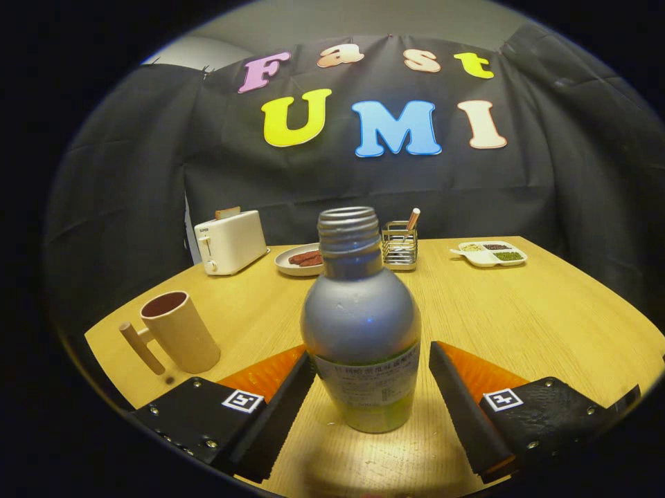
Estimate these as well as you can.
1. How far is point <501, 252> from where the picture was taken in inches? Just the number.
15.5
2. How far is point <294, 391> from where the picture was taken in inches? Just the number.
3.8
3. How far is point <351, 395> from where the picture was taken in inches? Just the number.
4.1
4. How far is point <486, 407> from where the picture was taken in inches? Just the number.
2.0
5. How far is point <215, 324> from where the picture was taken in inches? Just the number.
14.0
